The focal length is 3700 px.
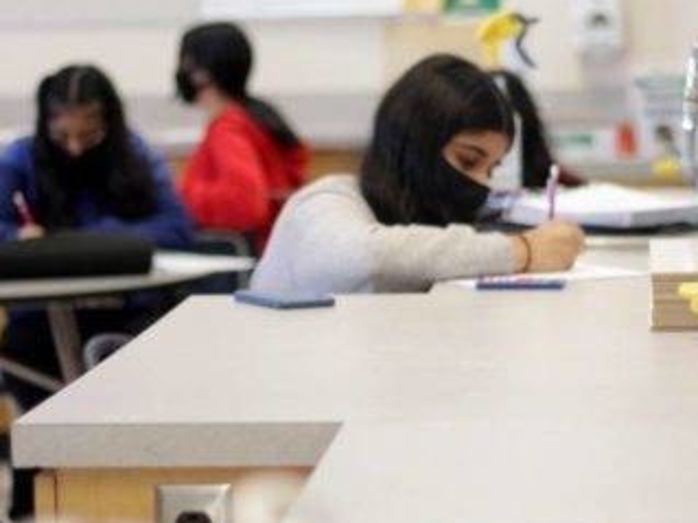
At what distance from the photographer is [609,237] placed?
622cm

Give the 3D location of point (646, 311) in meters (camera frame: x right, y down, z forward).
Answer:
(0.38, 0.06, 4.67)

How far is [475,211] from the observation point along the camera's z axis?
595 centimetres

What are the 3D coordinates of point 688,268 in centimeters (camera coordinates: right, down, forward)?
(40, 1, 434)

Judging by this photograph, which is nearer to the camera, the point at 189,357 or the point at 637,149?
the point at 189,357

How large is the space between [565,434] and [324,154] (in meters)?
6.63

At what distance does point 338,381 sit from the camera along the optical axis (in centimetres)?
382

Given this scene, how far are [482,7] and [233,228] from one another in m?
1.79

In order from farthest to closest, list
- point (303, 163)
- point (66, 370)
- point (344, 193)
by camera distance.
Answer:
1. point (303, 163)
2. point (66, 370)
3. point (344, 193)

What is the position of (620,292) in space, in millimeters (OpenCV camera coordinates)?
(371, 42, 5056)

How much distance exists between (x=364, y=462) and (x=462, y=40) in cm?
708

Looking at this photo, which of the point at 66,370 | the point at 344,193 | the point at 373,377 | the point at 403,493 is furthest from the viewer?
the point at 66,370

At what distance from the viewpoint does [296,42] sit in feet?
33.3

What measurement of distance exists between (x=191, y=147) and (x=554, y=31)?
1.07 metres

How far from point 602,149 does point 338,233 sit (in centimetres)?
418

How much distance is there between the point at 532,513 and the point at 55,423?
0.83 meters

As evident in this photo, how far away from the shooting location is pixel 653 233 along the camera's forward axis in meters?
6.28

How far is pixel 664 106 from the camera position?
9171 mm

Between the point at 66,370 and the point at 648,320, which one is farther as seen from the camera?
the point at 66,370

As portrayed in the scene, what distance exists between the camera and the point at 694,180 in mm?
6881

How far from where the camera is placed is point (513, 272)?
5421 millimetres

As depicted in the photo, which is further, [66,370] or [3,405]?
[3,405]

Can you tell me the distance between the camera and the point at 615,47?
9.89m
